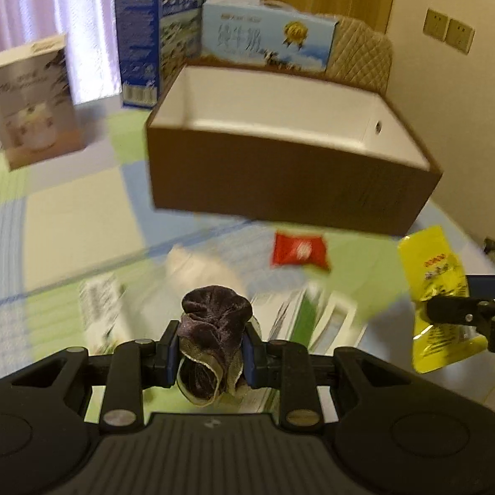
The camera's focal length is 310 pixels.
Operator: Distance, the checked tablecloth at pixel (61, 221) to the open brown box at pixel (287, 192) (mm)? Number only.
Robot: 276
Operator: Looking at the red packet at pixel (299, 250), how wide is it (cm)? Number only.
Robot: 3.4
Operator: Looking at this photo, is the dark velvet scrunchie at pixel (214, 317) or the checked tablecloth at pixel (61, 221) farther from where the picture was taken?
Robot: checked tablecloth
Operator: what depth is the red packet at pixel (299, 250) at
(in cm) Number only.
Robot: 32.7
